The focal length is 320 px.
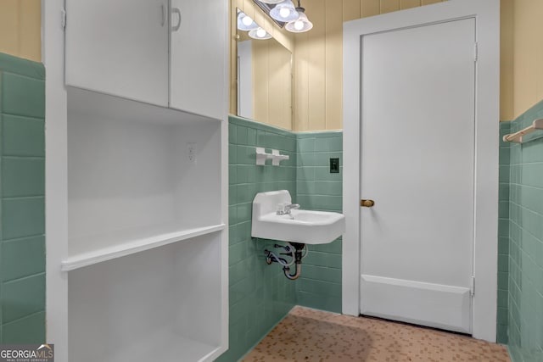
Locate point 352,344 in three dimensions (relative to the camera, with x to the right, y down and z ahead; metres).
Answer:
(0.52, 1.05, 2.05)

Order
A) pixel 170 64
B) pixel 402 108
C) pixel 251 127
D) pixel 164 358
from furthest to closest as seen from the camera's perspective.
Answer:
pixel 402 108 → pixel 251 127 → pixel 164 358 → pixel 170 64

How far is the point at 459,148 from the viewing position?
214 cm

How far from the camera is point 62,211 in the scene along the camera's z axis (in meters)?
0.95

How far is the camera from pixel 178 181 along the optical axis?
69.8 inches

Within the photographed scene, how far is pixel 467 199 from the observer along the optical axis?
214 centimetres

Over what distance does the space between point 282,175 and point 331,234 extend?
2.27 ft

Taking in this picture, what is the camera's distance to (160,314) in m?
1.72

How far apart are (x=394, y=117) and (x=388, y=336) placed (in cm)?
152

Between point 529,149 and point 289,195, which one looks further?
point 289,195

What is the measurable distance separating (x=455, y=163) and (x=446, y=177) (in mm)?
109

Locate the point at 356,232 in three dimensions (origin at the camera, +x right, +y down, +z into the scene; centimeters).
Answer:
(65, 39, 243)

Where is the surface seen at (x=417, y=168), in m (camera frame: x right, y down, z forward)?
(1.03, -0.09, 2.26)

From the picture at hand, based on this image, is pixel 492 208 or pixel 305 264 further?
pixel 305 264

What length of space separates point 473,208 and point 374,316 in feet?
3.47

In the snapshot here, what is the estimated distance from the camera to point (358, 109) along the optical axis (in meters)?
2.41

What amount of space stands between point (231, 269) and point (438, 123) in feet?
5.52

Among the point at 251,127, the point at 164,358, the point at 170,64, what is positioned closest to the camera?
the point at 170,64

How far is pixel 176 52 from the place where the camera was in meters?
1.32

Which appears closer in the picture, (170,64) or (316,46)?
(170,64)

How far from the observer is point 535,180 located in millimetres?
1482

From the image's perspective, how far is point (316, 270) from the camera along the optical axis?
102 inches

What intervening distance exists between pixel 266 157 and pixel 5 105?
1.39m
